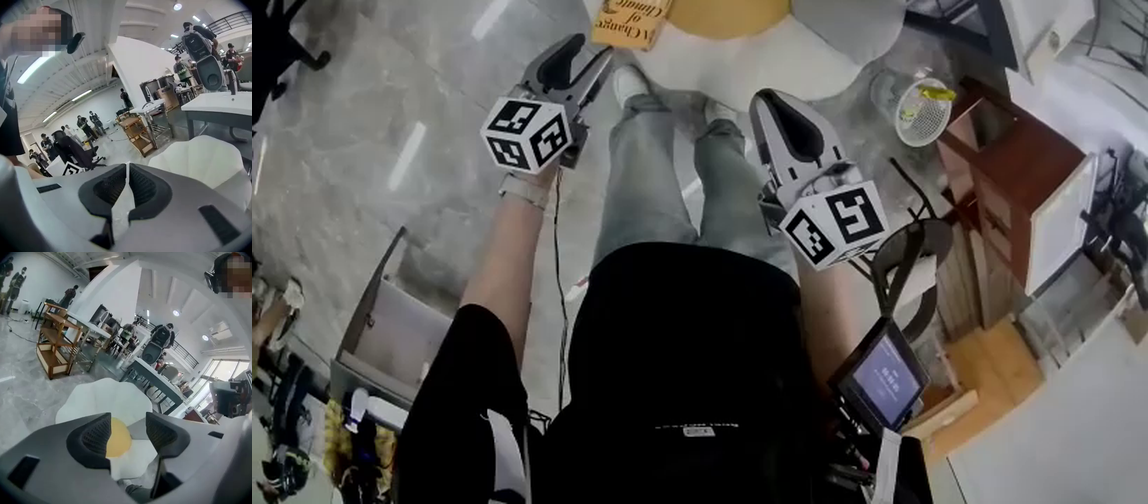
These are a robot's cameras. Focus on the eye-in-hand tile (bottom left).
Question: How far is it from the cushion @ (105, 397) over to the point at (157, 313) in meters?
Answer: 7.84 m

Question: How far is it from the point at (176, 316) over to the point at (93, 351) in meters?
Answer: 7.58 m

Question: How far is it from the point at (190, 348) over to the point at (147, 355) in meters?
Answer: 7.45 m

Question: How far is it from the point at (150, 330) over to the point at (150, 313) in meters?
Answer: 1.53 m

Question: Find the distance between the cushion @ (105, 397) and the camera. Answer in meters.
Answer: 0.66 m

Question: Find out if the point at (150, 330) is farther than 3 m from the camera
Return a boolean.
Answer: true

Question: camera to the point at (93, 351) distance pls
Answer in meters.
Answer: 1.72 m

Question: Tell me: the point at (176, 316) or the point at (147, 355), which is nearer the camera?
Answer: the point at (147, 355)

